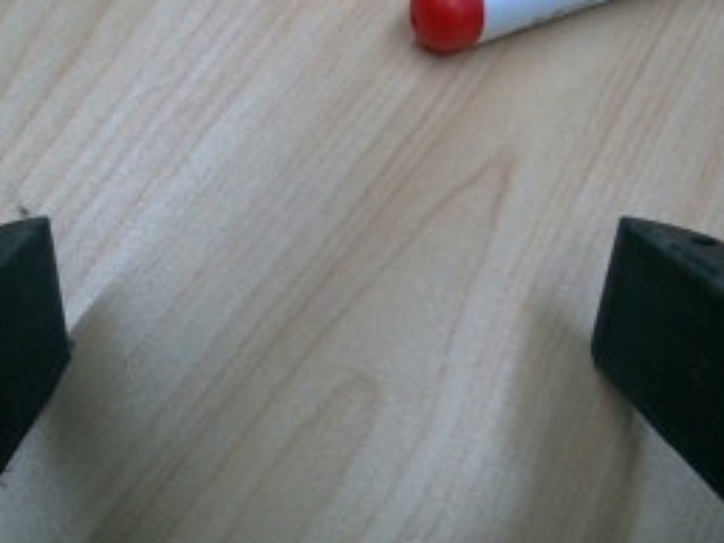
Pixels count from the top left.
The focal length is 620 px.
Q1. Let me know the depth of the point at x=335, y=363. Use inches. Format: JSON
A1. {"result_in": 3.8}

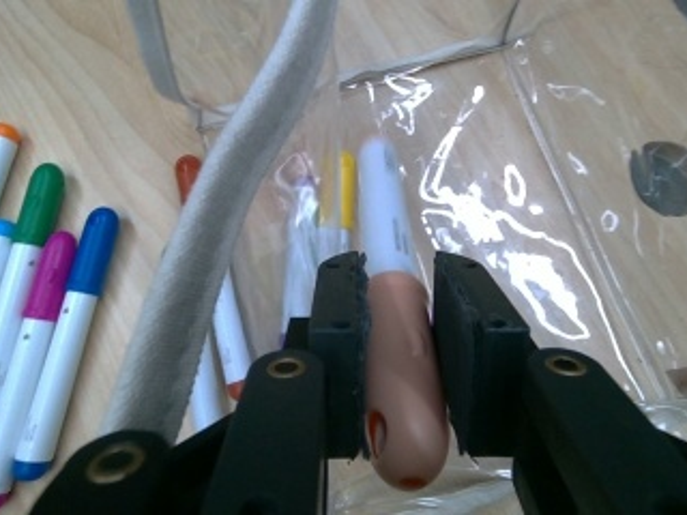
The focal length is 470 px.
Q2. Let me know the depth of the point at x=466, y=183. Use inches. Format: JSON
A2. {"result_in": 10.7}

